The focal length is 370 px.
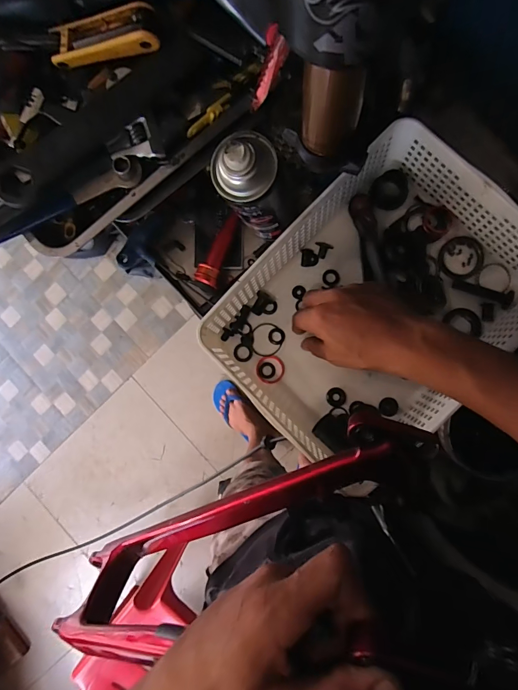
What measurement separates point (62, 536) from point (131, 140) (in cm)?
154.3

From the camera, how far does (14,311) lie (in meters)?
1.475

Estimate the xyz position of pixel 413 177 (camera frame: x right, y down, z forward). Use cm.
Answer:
(18.5, -19.9, 44.7)

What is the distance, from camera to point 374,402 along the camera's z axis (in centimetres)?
44.8

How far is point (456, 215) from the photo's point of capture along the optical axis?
0.439m

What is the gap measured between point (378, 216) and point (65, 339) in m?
1.326

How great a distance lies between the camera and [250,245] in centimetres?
51.3

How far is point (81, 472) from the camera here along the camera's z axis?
1426 millimetres

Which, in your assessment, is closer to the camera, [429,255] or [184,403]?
[429,255]

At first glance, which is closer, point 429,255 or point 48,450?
point 429,255

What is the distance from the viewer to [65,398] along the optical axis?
144.7 centimetres

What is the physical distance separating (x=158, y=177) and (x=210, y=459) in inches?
44.33

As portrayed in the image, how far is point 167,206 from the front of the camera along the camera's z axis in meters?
0.504

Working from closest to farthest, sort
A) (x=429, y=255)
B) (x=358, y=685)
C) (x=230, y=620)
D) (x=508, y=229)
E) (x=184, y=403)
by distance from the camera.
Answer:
(x=358, y=685), (x=230, y=620), (x=508, y=229), (x=429, y=255), (x=184, y=403)

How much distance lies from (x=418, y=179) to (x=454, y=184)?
47 millimetres

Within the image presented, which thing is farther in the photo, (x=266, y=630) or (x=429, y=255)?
(x=429, y=255)

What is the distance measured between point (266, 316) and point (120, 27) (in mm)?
340

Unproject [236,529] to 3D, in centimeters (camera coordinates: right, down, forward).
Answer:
(-3.5, 28.7, 57.9)

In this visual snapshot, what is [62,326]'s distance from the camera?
1.439 meters

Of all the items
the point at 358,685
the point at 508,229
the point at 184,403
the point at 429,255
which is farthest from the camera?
the point at 184,403

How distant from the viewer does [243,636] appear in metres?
0.193

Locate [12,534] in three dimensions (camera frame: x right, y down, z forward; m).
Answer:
(-0.967, 0.745, 1.474)

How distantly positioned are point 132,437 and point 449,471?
48.32 inches
